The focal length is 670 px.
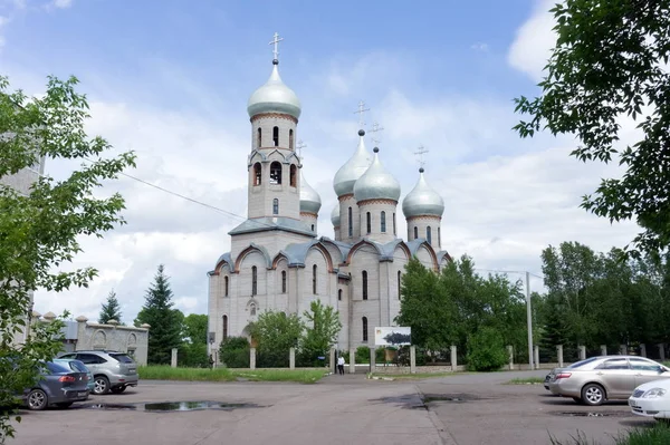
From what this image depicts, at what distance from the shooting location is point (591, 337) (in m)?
55.4

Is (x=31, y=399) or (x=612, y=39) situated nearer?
(x=612, y=39)

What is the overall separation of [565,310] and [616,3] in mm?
53489

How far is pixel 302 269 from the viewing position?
152 ft

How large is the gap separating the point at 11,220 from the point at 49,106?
7.50 feet

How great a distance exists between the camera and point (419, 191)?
204 feet

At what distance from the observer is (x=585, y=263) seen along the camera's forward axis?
60.1m

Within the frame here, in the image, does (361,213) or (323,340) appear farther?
(361,213)

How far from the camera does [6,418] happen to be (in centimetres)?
590

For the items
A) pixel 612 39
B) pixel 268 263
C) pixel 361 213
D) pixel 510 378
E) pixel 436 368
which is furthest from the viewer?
pixel 361 213

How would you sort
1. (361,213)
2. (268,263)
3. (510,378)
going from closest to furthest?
(510,378) → (268,263) → (361,213)

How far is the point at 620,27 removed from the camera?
27.3 feet

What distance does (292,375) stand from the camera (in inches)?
1251

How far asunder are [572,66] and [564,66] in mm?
126

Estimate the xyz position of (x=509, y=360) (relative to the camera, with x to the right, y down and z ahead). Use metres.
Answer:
(11.23, 8.90, 43.38)

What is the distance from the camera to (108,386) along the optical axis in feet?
71.2

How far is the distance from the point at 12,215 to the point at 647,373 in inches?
612

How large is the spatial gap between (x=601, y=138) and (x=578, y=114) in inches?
18.3

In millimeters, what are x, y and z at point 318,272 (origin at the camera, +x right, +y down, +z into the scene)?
(-1162, 3605, 48406)

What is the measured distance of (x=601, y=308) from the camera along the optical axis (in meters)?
55.8

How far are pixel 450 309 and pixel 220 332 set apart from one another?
16.8m

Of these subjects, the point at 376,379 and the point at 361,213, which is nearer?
the point at 376,379

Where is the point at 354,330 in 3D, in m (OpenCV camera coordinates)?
(1.49, 8.23, 51.28)
